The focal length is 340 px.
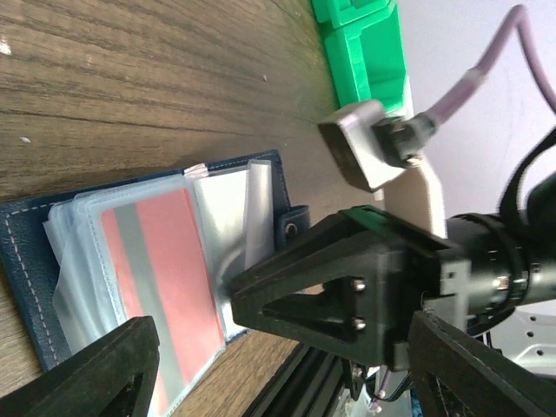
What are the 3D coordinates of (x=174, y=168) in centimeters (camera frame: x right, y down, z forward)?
(-5.6, -2.3, 17.8)

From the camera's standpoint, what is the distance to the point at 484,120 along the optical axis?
2.083 feet

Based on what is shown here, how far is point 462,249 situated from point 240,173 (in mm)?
117

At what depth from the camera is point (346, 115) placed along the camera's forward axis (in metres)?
0.161

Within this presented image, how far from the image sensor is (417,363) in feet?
0.295

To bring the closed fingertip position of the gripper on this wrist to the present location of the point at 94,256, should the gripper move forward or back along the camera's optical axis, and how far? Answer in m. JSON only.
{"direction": "forward", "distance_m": 0.022}

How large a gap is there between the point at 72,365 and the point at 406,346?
0.140 metres

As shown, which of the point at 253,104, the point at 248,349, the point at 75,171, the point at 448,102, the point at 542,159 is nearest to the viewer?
the point at 75,171

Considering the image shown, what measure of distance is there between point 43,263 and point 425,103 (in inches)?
27.87

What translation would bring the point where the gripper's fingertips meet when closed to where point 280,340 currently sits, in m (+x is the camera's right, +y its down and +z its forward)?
(-0.002, 0.066, 0.168)

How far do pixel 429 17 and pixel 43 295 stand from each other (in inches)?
29.90

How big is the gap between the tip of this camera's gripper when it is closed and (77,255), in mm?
73

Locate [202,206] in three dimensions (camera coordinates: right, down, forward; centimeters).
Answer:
(-4.0, -0.3, 17.4)

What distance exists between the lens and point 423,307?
0.145 m

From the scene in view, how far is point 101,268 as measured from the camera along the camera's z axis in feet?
0.391

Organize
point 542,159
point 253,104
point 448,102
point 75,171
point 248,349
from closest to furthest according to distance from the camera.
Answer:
point 75,171 < point 448,102 < point 248,349 < point 253,104 < point 542,159

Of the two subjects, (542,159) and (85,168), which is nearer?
(85,168)

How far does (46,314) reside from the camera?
11.2 centimetres

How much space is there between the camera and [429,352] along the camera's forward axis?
0.083 meters

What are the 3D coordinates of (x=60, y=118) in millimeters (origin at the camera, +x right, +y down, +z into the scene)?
(-83, -35, 127)

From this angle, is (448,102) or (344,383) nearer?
(448,102)

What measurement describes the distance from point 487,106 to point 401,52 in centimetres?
22.6

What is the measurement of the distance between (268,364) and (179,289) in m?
0.125

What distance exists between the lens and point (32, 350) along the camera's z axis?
112 mm

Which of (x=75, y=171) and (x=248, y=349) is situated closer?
(x=75, y=171)

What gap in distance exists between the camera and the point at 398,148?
0.494ft

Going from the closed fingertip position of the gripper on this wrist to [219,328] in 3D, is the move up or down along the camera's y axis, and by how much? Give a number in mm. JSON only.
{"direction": "down", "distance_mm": 27}
